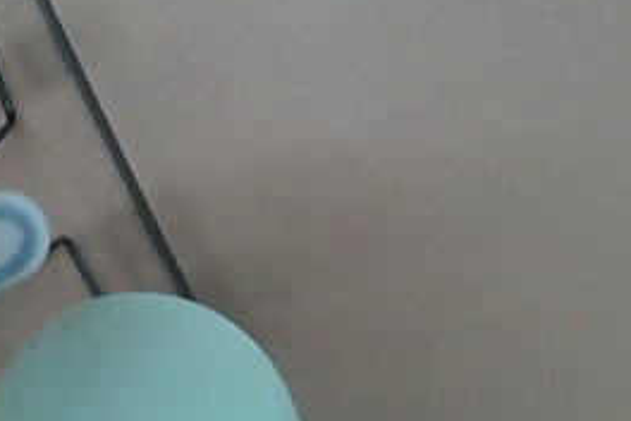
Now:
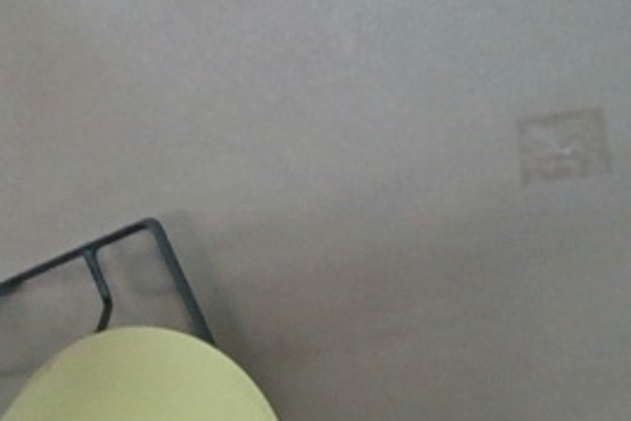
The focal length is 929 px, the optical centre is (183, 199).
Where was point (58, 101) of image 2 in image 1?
out of view
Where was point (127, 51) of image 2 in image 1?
out of view
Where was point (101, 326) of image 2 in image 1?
out of view
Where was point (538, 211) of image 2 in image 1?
out of view
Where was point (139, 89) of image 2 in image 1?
out of view
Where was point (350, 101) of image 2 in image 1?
out of view
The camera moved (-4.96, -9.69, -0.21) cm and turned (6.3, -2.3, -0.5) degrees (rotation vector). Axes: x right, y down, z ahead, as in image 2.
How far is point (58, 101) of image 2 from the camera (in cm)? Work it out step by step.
Same point in image 1: out of view, so can't triangulate
Depth ≈ 33.8 cm
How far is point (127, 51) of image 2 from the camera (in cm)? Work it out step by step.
Same point in image 1: out of view, so can't triangulate
Depth ≈ 33.4 cm
